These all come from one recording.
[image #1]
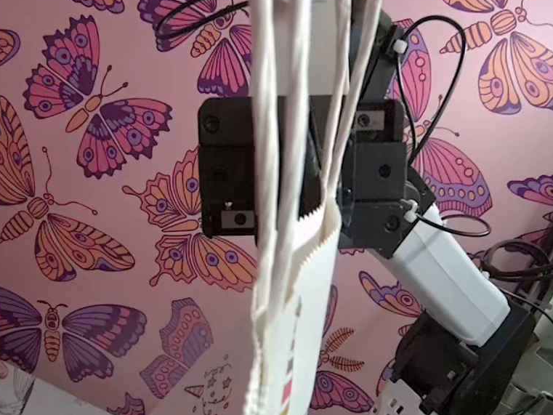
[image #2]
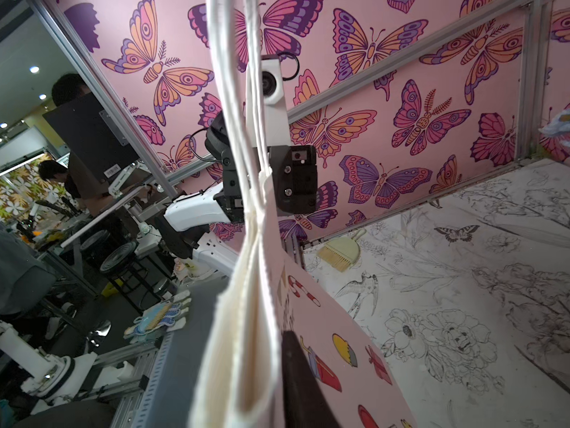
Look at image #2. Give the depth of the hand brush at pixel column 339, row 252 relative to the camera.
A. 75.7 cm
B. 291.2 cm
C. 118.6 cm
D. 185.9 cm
A

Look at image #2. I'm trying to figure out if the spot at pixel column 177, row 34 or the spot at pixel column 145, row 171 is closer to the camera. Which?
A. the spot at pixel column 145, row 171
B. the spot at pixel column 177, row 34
B

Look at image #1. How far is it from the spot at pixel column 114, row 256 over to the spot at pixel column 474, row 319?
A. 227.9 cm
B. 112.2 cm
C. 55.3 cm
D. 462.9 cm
C

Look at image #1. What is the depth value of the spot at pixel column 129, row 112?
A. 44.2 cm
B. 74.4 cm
B

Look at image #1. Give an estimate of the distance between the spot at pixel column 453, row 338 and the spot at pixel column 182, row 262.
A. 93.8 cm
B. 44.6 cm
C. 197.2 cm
B

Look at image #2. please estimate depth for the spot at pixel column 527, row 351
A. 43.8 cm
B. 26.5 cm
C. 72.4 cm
A

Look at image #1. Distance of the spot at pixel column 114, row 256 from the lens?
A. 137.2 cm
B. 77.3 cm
B

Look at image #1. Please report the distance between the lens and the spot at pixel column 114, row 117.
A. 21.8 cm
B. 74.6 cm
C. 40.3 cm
B

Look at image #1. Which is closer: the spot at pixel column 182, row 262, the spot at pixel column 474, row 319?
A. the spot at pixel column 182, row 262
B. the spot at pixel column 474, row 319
B

